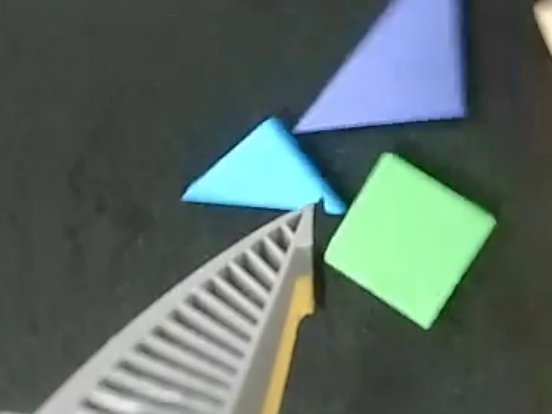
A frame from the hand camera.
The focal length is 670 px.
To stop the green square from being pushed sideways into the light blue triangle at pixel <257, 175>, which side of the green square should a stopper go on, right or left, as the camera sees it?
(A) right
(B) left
(B) left
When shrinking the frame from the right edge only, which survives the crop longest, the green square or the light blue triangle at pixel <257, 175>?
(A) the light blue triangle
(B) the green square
(A) the light blue triangle
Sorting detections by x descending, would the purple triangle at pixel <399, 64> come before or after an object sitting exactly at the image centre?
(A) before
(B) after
(A) before
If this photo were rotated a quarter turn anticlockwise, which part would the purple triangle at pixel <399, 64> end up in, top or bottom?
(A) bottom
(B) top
(B) top
